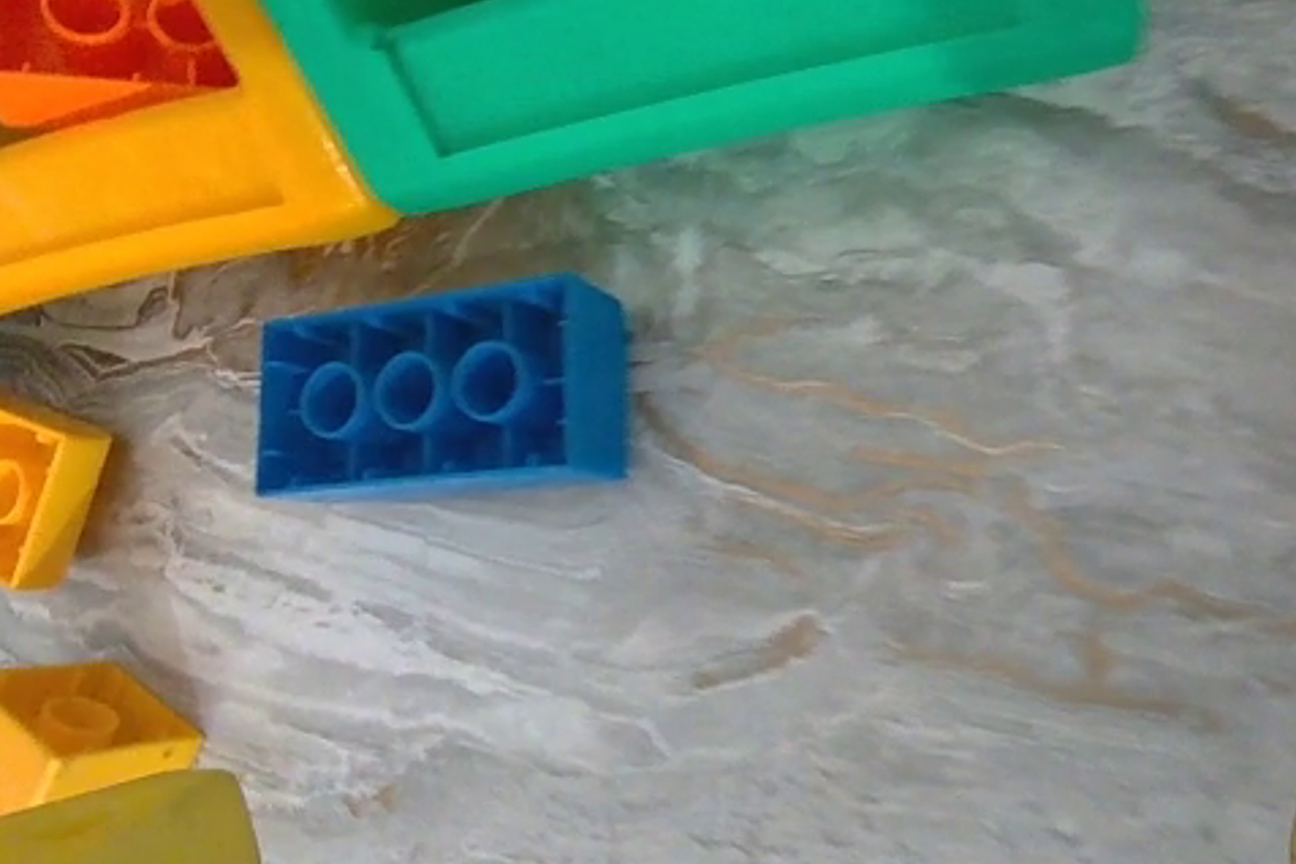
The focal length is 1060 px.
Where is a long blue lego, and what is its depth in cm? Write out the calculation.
Pixel: (484, 387)
Endpoints: (263, 404), (626, 374)
Size in pixels = sqrt((626 - 263)**2 + (404 - 374)**2) = 364 px
Physical size ~ 6.6 cm
Distance = focal length * physical size / size in pixels = 1060 * 6.6 / 364 = 19.2 cm
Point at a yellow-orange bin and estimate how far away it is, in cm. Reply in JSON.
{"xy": [9, 221], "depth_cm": 19.3}
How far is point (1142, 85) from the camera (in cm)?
16.7
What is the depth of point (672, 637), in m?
0.18
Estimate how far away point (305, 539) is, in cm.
20.9
